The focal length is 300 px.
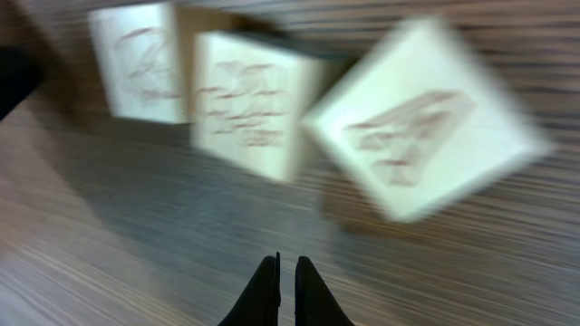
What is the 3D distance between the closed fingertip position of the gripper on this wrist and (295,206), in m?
0.025

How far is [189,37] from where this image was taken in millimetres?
77

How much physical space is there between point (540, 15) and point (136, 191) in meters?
0.170

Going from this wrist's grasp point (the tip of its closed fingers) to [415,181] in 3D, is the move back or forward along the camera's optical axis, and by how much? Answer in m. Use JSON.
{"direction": "back", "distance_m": 0.038}

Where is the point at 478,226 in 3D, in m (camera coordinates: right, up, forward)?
(0.056, -0.019, 0.084)

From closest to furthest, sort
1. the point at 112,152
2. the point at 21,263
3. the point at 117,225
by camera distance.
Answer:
the point at 112,152
the point at 117,225
the point at 21,263

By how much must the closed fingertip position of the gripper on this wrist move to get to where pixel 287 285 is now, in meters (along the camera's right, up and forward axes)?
(0.000, -0.020, 0.035)

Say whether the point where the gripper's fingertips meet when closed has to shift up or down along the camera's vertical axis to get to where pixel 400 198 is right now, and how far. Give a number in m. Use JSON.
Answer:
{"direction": "up", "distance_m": 0.027}

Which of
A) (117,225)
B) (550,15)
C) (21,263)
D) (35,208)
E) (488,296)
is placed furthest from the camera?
(21,263)

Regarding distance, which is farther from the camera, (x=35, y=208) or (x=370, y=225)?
(x=35, y=208)

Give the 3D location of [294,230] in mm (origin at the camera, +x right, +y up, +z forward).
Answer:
(3, -27, 116)

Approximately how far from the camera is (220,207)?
130 millimetres

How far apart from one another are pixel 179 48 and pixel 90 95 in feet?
0.321

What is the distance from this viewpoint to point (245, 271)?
139 mm

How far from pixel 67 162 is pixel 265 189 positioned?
0.140 metres

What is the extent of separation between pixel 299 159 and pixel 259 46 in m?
0.028

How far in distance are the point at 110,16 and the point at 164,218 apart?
10.2 centimetres

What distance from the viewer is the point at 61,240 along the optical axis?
224mm

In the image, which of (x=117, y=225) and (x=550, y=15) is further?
(x=117, y=225)

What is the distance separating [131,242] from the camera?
0.176 meters

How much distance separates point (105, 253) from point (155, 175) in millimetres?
98

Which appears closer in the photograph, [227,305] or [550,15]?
[550,15]

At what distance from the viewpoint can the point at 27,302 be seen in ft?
1.066

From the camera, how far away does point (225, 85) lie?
0.069m

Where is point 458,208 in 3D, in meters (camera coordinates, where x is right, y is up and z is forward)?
(0.050, -0.014, 0.085)

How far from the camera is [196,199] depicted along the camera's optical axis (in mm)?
136

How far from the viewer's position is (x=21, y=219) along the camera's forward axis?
0.245 metres
